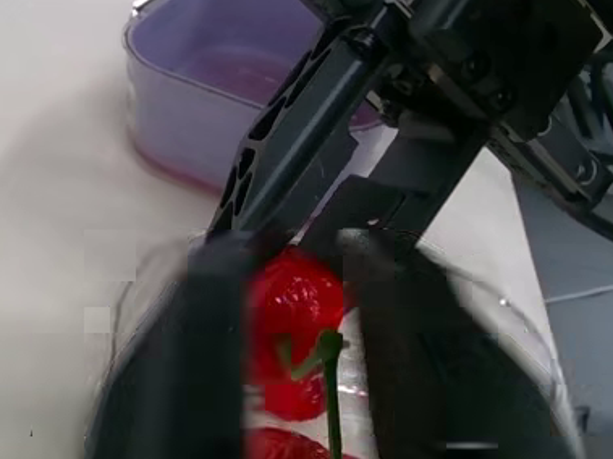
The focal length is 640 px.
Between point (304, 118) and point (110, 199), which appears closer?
point (304, 118)

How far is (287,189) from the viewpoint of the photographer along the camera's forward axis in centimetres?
13.0

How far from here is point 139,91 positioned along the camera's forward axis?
0.320 metres

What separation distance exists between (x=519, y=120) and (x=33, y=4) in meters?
0.427

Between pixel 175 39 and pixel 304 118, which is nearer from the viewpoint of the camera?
pixel 304 118

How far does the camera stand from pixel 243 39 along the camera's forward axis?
16.82 inches

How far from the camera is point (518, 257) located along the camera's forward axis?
1.208ft

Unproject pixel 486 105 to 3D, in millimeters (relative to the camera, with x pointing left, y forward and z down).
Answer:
(-37, 136, -26)

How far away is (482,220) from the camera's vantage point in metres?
0.385

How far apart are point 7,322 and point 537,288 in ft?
0.875

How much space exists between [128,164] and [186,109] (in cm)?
6.2

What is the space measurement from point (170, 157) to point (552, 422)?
29.8cm

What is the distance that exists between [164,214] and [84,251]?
4.8 cm

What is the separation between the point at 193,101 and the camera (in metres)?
0.309

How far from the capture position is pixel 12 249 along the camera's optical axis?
29.6cm

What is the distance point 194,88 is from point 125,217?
7.8 centimetres

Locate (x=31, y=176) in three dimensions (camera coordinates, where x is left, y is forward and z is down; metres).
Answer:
(0.149, 0.332, -0.029)

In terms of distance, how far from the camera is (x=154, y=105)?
32.2 cm

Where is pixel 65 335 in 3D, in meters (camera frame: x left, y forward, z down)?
(0.103, 0.266, 0.046)

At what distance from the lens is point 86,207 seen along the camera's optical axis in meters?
0.325
